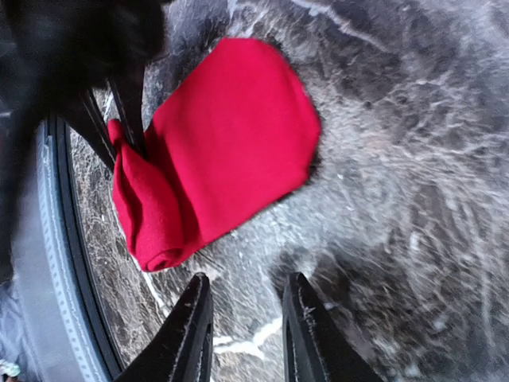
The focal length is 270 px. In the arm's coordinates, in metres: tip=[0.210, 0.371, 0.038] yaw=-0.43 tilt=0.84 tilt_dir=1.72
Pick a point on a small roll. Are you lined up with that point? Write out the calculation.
Small roll: at (147, 215)
Where the gripper would land if it went straight down: (286, 271)
Offset right in the image ≈ -0.058 m
Offset up in the image ≈ 0.022 m
Image right, in the arm's axes = (cos(yaw), sin(yaw)) = (cos(-0.43), sin(-0.43)) = (0.909, -0.417)
Image up, in the arm's axes = (-sin(yaw), cos(yaw)) = (0.417, 0.909)
Move = offset right × image right + offset up × image up = -0.058 × (0.909, -0.417) + 0.022 × (0.417, 0.909) = (-0.044, 0.044) m
Target = tip + move = (0.210, 0.371) + (-0.044, 0.044) = (0.166, 0.415) m
Distance to move = √((-0.044)² + 0.044²) = 0.062 m
Lined up (within 0.02 m)? 0.062 ≥ 0.02, so no
